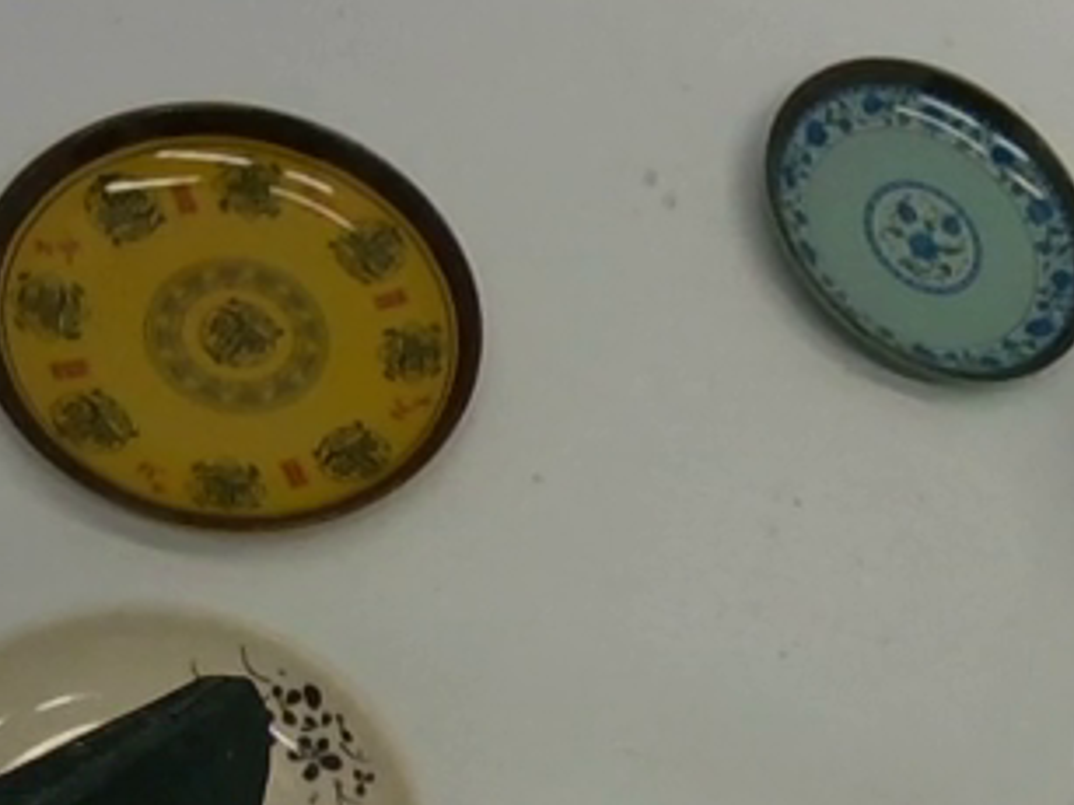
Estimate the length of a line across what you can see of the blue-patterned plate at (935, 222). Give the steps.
Real span ≈ 14.9 cm
Edge pixels: (799, 89), (1061, 351)
Apparent span = sqrt((1061 - 799)^2 + (351 - 89)^2) = 371 px
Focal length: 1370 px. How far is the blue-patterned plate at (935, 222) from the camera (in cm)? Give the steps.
Distance from the camera = focal length * real span / apparent span = 1370 * 14.9 / 371 = 55.0 cm
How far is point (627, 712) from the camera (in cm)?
43.4
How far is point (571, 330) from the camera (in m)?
0.48
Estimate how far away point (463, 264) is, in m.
0.46
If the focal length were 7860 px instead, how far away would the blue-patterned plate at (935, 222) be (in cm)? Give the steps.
Distance from the camera = focal length * real span / apparent span = 7860 * 14.9 / 371 = 315.7 cm
